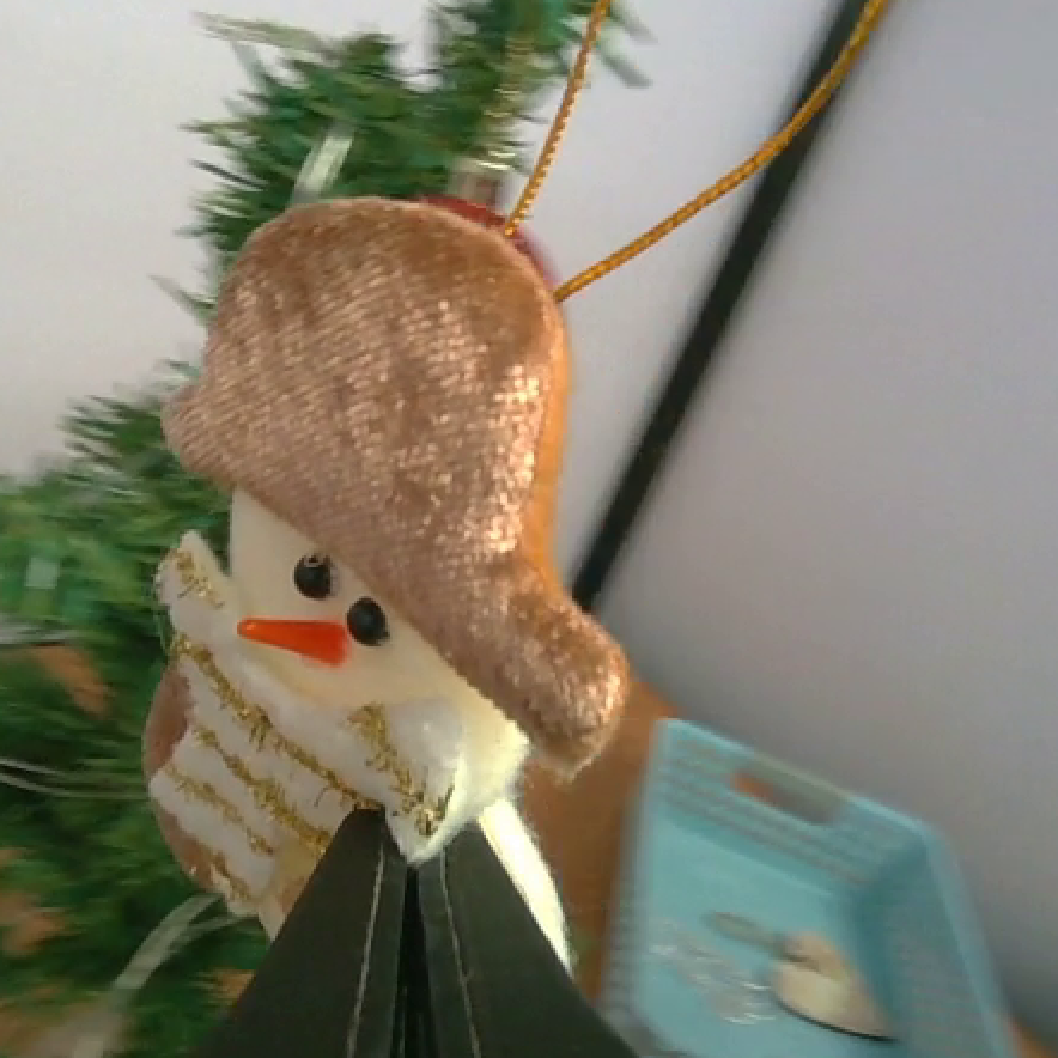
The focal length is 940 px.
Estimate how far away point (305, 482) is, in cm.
8.4
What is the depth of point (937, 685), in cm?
76.1
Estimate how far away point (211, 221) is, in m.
0.213
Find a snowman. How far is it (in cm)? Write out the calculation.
Position in the image: (391, 647)
Edges: (381, 809), (415, 204)
Size in pixels = sqrt((415 - 381)**2 + (809 - 204)**2) = 606 px
Physical size ~ 5.4 cm
Distance = focal length * physical size / size in pixels = 940 * 5.4 / 606 = 8.4 cm
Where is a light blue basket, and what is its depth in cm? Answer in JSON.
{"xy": [740, 834], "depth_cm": 71.0}
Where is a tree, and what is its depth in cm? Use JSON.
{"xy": [51, 551], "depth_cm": 21.8}
